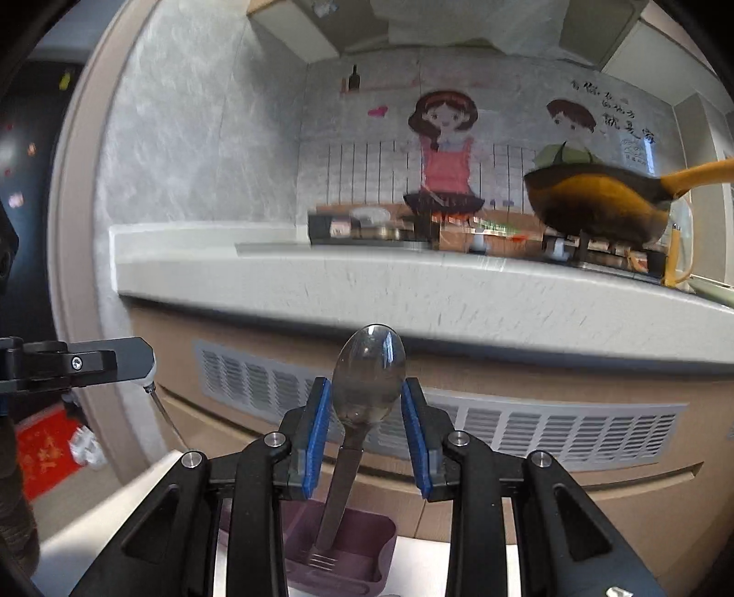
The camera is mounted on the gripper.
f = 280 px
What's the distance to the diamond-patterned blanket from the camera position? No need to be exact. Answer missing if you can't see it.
missing

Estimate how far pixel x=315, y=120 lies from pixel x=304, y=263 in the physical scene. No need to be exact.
About 0.80 m, straight-line.

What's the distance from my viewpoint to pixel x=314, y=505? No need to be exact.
About 0.23 m.

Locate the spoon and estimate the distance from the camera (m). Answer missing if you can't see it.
x=368, y=381, 0.12 m

